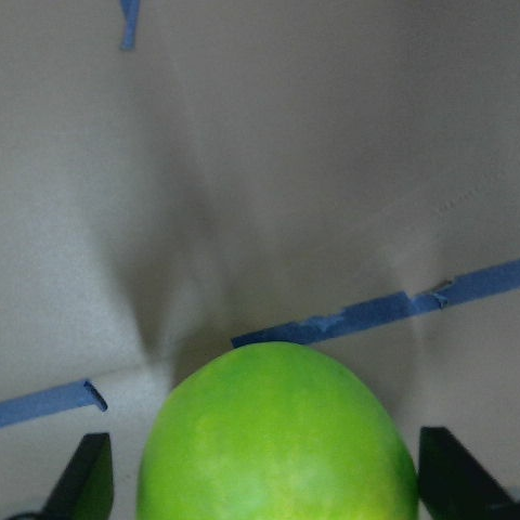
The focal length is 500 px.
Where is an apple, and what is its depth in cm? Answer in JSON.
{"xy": [273, 433], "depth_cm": 12.5}
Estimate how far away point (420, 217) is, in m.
0.155
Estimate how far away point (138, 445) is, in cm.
18.2
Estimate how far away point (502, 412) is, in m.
0.176
